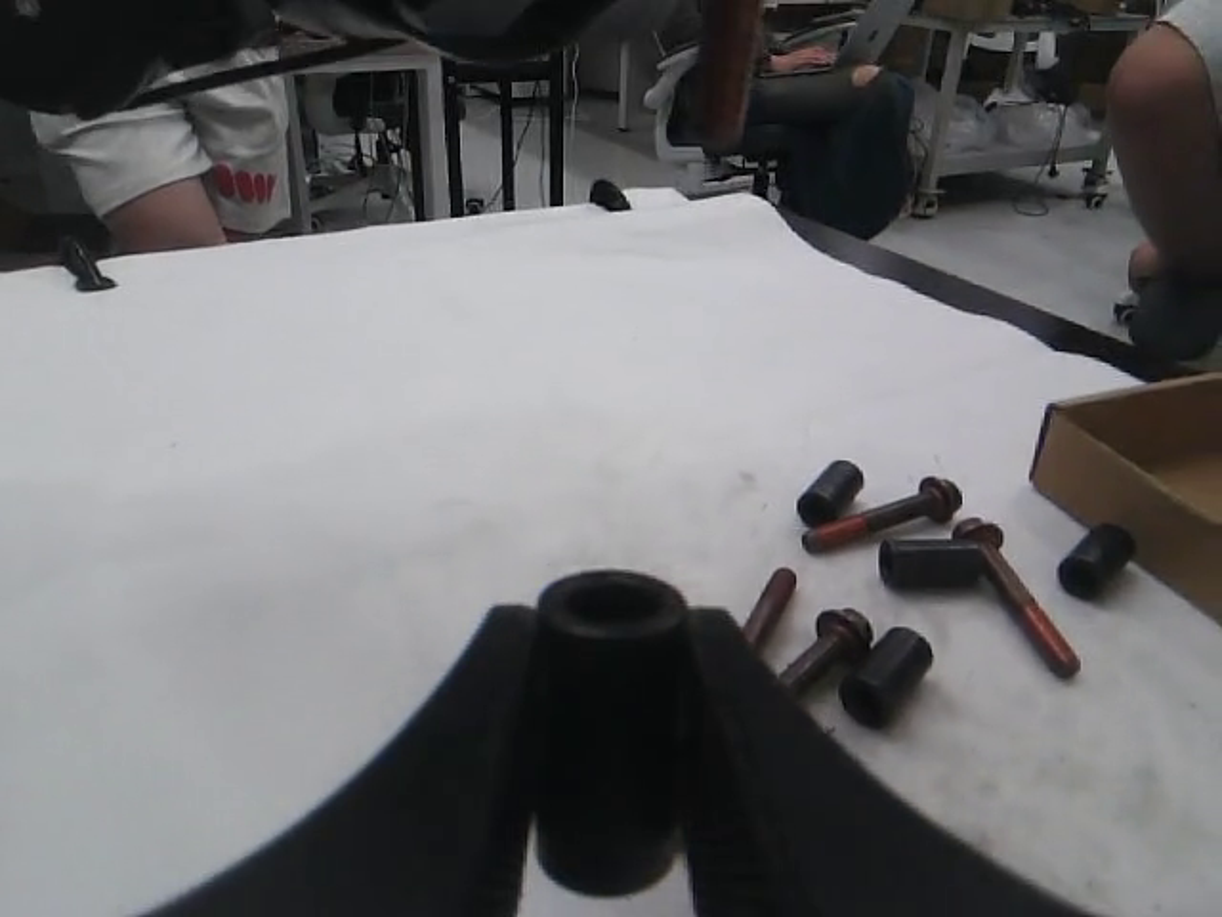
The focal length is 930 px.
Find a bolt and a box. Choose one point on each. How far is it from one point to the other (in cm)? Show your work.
Bolt: pixel (1016, 597), depth ≈ 35.3 cm
Box: pixel (1148, 428), depth ≈ 45.8 cm
Difference in the image plane ≈ 12.5 cm
Depth difference = 45.8 - 35.3 = 10.5 cm
Straight-line distance = √(difference in the image plane² + depth difference²) = √(12.5² + 10.5²) = 16.3 cm
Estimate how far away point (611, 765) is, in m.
0.105
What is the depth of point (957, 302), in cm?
65.7
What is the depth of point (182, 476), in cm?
42.0
